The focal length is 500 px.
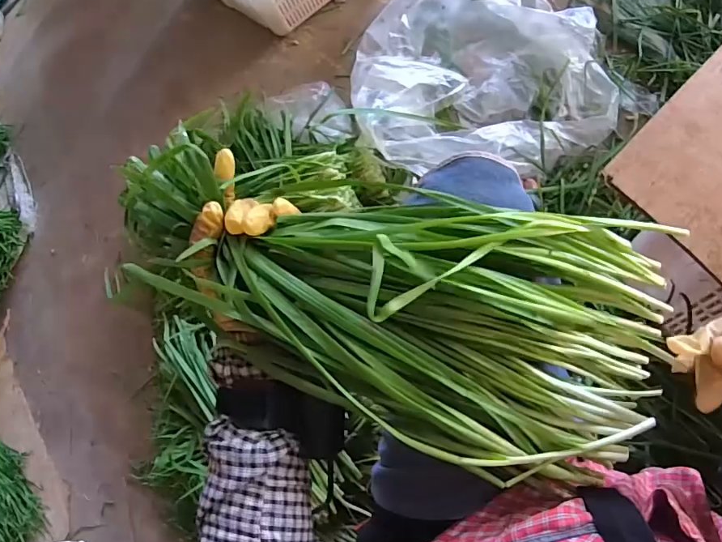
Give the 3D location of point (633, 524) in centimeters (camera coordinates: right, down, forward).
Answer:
(17.0, 16.1, 25.2)

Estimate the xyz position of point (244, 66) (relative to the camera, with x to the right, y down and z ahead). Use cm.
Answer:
(-31.2, -52.1, 117.3)

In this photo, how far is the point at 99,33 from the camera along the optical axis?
1.424 metres

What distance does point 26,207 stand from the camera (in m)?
1.355

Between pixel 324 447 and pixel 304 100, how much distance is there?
79.2 cm

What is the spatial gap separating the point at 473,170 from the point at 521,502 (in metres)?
0.268

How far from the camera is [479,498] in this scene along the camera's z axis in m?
0.355

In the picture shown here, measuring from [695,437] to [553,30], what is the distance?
80.6cm

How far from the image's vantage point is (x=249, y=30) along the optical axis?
46.79 inches

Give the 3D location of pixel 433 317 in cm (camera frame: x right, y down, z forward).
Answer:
(4.9, 3.1, 33.2)

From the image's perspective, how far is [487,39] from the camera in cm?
99.5

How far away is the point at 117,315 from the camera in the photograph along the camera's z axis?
1.120 m

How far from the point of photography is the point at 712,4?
0.865 metres

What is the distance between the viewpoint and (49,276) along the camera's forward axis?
129.0cm

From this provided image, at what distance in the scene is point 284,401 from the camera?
366 millimetres
